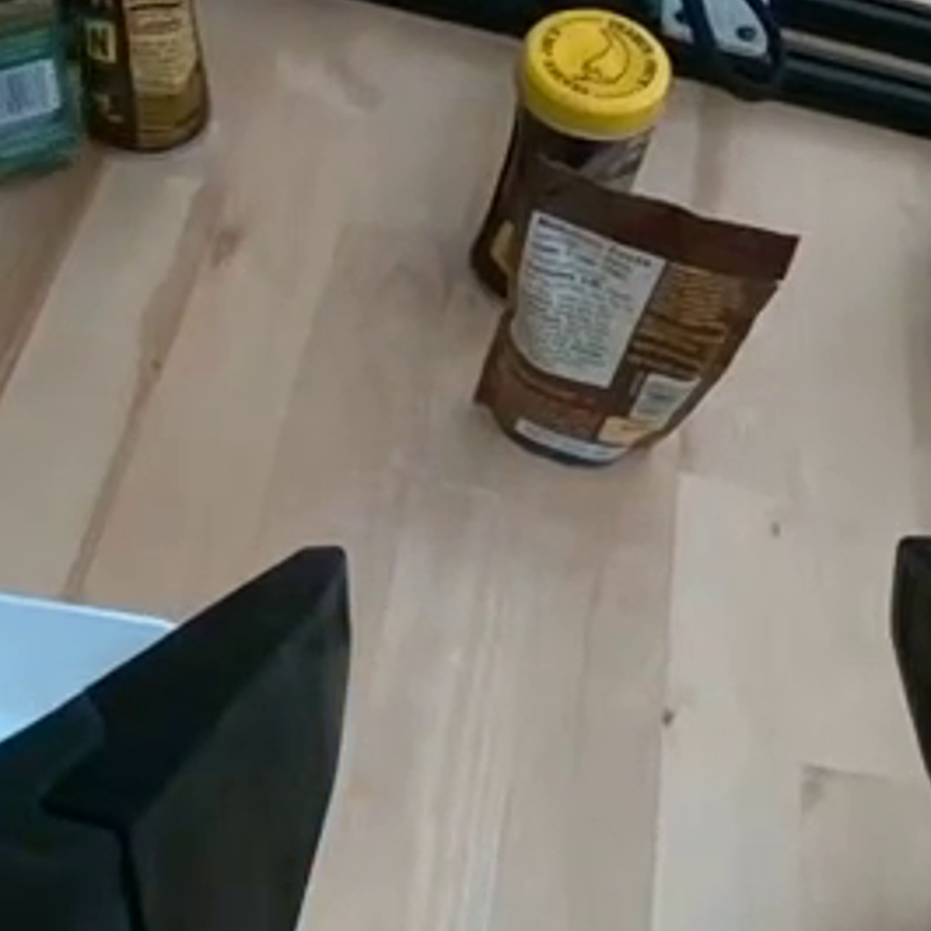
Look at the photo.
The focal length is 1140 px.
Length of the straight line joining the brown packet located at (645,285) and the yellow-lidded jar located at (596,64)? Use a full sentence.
From the brown packet located at (645,285) to the yellow-lidded jar located at (596,64) it is 79 mm.
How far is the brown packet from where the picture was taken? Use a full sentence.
In camera coordinates, the brown packet has a depth of 330 mm.
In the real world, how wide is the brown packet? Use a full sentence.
Side to side, the width of the brown packet is about 70 mm.
